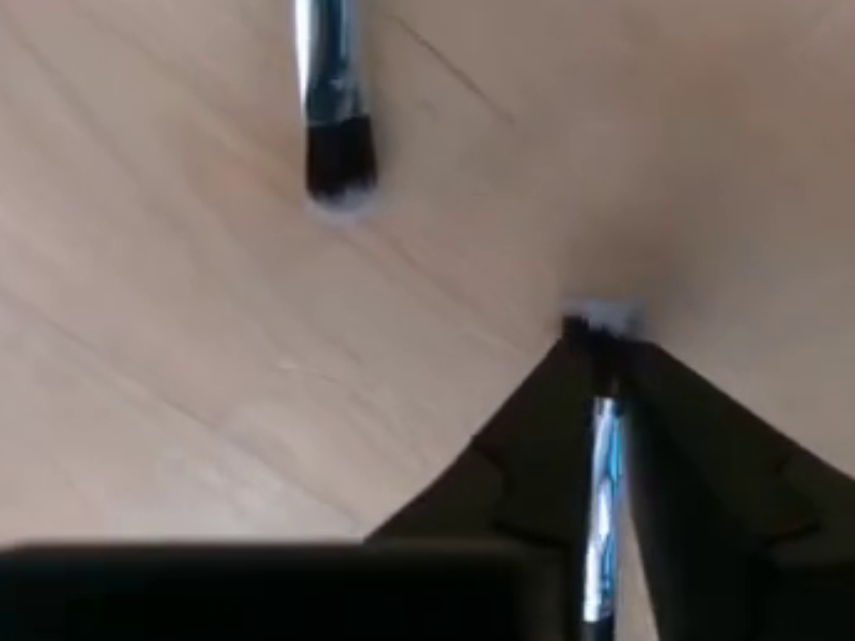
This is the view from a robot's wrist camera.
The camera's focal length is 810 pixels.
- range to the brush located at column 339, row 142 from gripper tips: 0.047 m.
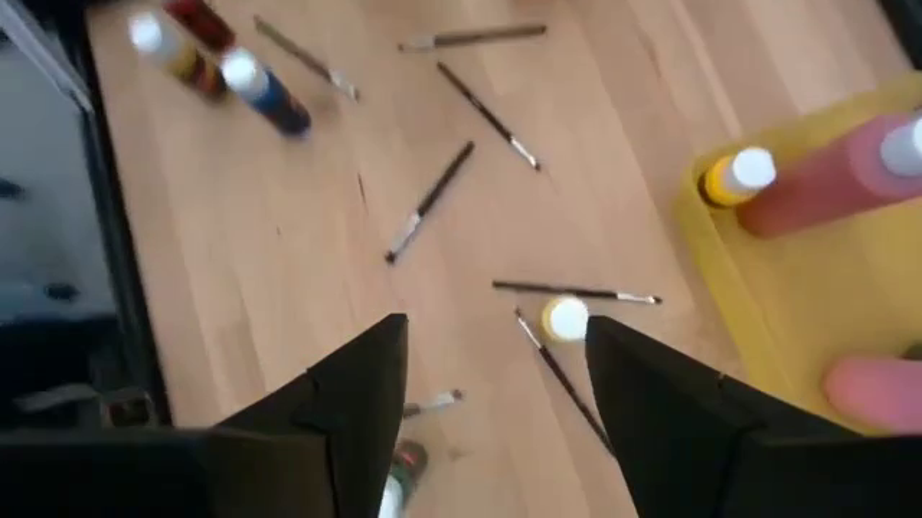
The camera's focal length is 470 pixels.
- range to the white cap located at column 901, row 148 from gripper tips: 0.263 m.
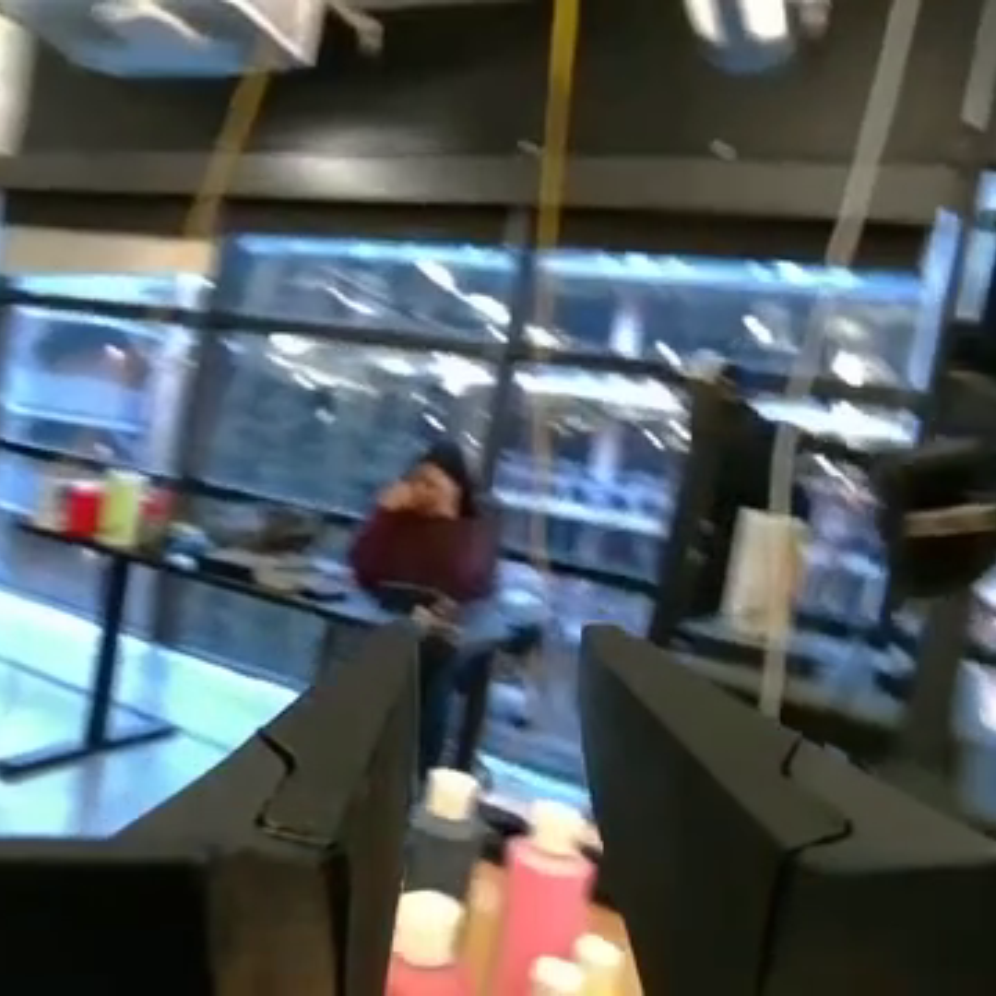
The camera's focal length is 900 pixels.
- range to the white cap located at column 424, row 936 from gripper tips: 0.324 m.
